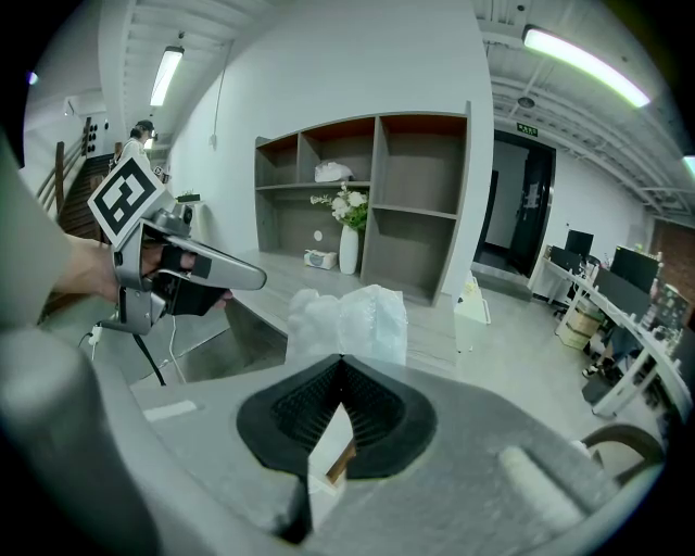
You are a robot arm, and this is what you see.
Question: Say the depth of the spot at x=301, y=311.
Answer: Roughly 137 mm

Question: how far apart the open drawer at x=232, y=341 and the spot at x=301, y=311
Answer: Roughly 1046 mm

Question: The open drawer at x=232, y=341 and the spot at x=419, y=205: which is further from the camera?
Answer: The open drawer at x=232, y=341

Question: Which one is deeper in the image, the spot at x=238, y=265 or the spot at x=310, y=178?
Answer: The spot at x=310, y=178

Question: How do the spot at x=209, y=278 and the spot at x=404, y=242 compare, which is closer to the camera?
Answer: The spot at x=209, y=278

